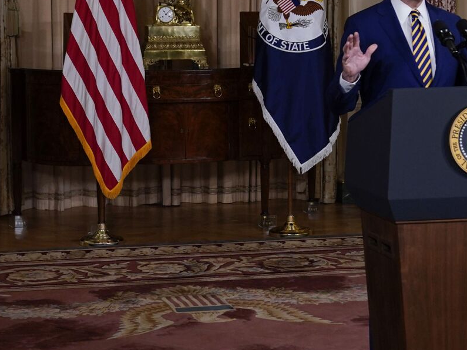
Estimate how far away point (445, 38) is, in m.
3.045
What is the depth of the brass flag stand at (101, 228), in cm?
676.2
